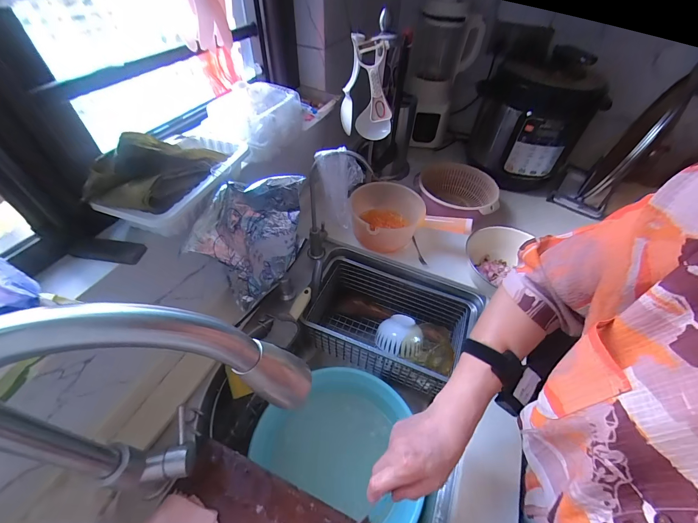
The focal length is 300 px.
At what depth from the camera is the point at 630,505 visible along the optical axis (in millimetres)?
204

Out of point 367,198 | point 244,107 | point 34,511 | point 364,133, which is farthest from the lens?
point 367,198

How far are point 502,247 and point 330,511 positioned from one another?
0.64 m

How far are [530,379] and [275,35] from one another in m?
0.81

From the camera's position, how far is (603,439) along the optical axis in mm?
213

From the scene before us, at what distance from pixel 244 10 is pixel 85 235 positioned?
558mm

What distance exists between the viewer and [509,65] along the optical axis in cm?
89.6

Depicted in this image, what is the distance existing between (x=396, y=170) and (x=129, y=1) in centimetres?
69.4

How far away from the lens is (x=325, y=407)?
647mm

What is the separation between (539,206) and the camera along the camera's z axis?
93.1 centimetres

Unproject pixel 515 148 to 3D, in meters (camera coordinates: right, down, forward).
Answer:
(0.465, -0.316, 0.837)

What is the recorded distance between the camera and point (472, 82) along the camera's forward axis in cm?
105.6

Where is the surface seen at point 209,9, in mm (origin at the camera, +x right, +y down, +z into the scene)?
(-231, -415, 494)

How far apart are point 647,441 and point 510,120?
937 mm

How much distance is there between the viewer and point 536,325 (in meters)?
0.38

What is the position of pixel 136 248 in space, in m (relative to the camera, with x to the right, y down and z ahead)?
(-0.290, -0.017, 0.409)

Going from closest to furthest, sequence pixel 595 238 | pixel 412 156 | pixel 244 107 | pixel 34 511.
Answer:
pixel 595 238 → pixel 34 511 → pixel 244 107 → pixel 412 156

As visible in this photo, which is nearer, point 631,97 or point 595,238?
point 595,238

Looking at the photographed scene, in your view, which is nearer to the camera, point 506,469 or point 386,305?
point 506,469

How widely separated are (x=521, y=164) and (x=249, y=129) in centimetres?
74.6

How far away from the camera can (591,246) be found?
0.31 m

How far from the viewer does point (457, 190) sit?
91.4 centimetres

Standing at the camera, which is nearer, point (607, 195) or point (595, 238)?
point (595, 238)
